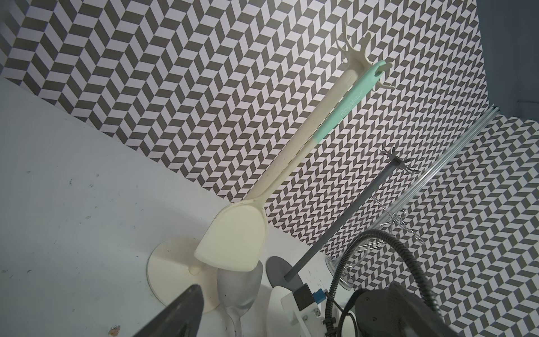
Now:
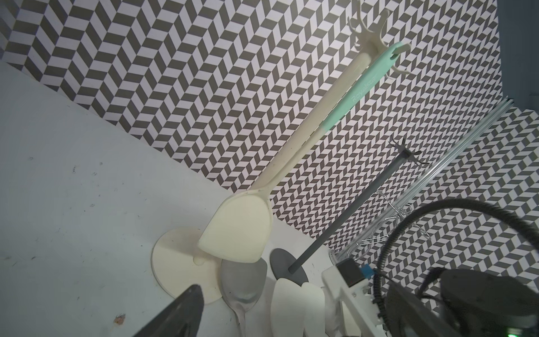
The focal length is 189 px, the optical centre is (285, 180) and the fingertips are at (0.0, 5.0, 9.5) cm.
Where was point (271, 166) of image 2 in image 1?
[265, 177]
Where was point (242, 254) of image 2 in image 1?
[237, 263]
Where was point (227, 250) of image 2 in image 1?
[223, 259]
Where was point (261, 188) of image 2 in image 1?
[256, 198]
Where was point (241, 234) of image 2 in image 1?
[235, 243]
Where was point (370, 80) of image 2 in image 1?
[357, 95]
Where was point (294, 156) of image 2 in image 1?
[287, 167]
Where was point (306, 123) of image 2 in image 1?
[299, 134]
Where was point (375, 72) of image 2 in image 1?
[361, 88]
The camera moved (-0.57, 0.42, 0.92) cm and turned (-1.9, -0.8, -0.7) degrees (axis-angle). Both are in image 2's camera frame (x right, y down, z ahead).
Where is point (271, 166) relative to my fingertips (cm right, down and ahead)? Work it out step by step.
Same point in image 1: (265, 177)
Lens distortion: small
Corrected for the turn = (265, 177) rotated by (1.9, 0.8, 0.7) degrees = (268, 171)
Shift in y = 171 - 166 = 5 px, too small to triangulate
Estimated depth ≈ 26.1 cm
Right of the camera = (x - centre x) * depth / focal length = (271 - 285) * 26.1 / 189 = -1.9 cm
Down from the camera = (y - centre y) * depth / focal length = (166 - 180) * 26.1 / 189 = -1.9 cm
Offset = (right, down, depth) - fingertips = (-1.9, -1.9, 26.1) - (0.0, 5.0, 9.5) = (-1.9, -6.9, 16.6) cm
Between the fingers? no
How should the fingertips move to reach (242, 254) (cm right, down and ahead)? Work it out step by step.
Same point in image 1: (237, 263)
Lens distortion: small
Corrected for the turn = (237, 263) rotated by (1.9, 0.8, 0.7) degrees = (239, 255)
Shift in x = 239 - 242 = -3 px, too small to triangulate
Estimated depth ≈ 26.9 cm
Right of the camera ≈ -6.3 cm
Down from the camera ≈ 9.8 cm
Offset = (right, down, depth) - fingertips = (-6.3, 9.8, 26.9) - (0.0, 5.0, 9.5) = (-6.3, 4.8, 17.4) cm
Between the fingers? no
